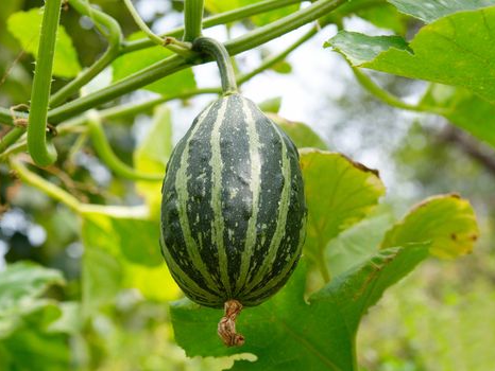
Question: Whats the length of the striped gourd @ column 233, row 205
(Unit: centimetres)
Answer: 19.8

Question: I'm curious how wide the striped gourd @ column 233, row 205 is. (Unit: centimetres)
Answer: 9.2

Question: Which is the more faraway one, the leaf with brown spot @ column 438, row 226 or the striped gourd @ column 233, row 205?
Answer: leaf with brown spot

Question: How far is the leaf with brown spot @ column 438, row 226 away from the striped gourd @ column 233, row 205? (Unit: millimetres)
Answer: 299

